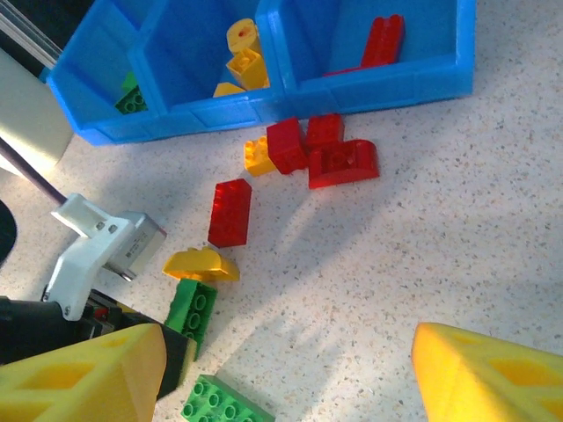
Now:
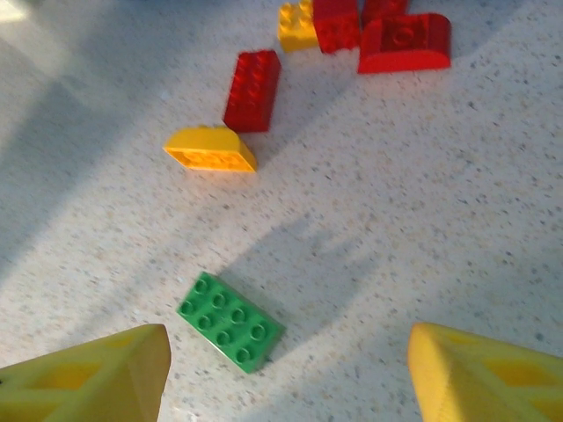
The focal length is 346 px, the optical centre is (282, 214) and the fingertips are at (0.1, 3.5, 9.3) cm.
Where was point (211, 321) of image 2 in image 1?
[209, 420]
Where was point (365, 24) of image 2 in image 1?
[308, 152]
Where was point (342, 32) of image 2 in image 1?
[293, 160]
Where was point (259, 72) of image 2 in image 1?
[232, 198]
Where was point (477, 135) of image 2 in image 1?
[407, 229]
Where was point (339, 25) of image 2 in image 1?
[288, 157]
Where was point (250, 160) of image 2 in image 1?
[232, 271]
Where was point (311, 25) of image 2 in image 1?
[269, 158]
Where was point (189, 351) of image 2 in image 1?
out of view
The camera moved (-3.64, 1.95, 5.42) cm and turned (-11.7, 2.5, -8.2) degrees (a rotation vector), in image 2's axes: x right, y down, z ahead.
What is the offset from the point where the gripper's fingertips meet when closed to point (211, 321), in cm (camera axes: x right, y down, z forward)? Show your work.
In image 1: (209, 420)
Lens distortion: small
With the camera's turn undone = (209, 420) rotated by (11.7, -2.5, 8.2) degrees = (179, 323)
Shift in x = 179 - 211 = -32 px
Pixels from centre = 179 - 282 = -103 px
Depth = (focal length * move right - pixels from centre * move ahead) / shift = (346 * (-3.64) - (-103) * 5.42) / (-32) = (-1259.44 - (-558.26)) / (-32) = -701.18 / (-32) = 21.9 cm
Right of the camera = (x - centre x) * depth / focal length = (211 - 282) * 21.9 / 346 = -4.5 cm
Down from the camera = (y - centre y) * depth / focal length = (321 - 214) * 21.9 / 346 = 6.8 cm
Offset = (right, down, depth) - fingertips = (-4.5, 6.8, 21.9) - (0.1, 3.5, 9.3) = (-4.6, 3.3, 12.6) cm
Between the fingers? no
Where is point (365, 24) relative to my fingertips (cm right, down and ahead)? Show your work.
In image 1: (308, 152)
Lens distortion: small
With the camera's turn undone = (308, 152) rotated by (11.7, -2.5, 8.2) degrees = (308, 79)
Shift in x = 308 - 365 = -57 px
Pixels from centre = 308 - 282 = 26 px
Depth = (focal length * move right - pixels from centre * move ahead) / shift = (346 * (-3.64) - 26 * 5.42) / (-57) = (-1259.44 - 140.92) / (-57) = -1400.36 / (-57) = 24.6 cm
Right of the camera ~ 6.0 cm
Down from the camera ~ -13.7 cm
Offset = (right, down, depth) - fingertips = (6.0, -13.7, 24.6) - (0.1, 3.5, 9.3) = (5.9, -17.2, 15.3) cm
Between the fingers? no
